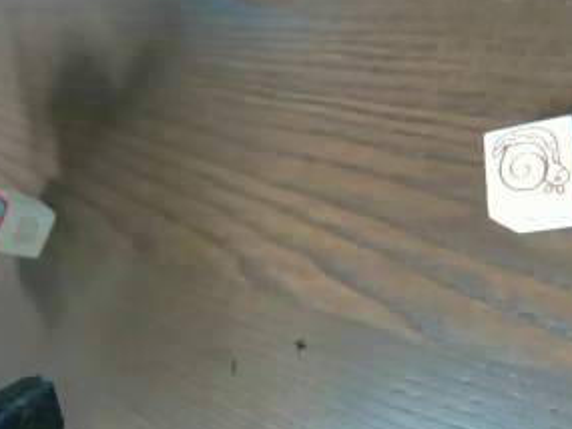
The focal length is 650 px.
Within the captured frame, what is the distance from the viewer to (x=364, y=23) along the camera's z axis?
0.30 metres

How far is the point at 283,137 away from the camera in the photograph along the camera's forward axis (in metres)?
0.31

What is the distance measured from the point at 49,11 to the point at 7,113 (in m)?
0.08

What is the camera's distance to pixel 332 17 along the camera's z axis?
1.020 ft

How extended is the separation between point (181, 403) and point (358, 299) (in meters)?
0.11

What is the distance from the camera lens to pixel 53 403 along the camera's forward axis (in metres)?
0.10

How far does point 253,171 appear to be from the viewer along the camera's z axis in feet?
1.05

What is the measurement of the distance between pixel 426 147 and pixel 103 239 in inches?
8.05

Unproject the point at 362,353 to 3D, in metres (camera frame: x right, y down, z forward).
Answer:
(0.031, 0.055, 0.259)

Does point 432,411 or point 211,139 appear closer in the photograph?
point 432,411

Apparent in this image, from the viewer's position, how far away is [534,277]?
220mm

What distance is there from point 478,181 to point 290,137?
101 millimetres

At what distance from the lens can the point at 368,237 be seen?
0.27 meters

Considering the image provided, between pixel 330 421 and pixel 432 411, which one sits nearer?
pixel 432 411

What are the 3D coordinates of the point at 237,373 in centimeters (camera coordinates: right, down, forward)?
(-2.0, 7.1, 29.7)

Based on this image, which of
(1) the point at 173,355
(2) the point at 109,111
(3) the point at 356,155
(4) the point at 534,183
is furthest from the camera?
(2) the point at 109,111

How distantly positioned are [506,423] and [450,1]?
17.1 centimetres

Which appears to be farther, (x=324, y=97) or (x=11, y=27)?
(x=11, y=27)

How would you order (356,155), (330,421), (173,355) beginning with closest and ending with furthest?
(330,421) < (356,155) < (173,355)

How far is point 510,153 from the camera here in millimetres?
204

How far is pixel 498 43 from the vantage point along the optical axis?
0.818 ft

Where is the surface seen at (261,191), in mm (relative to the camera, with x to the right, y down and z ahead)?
(-10, -11, 314)
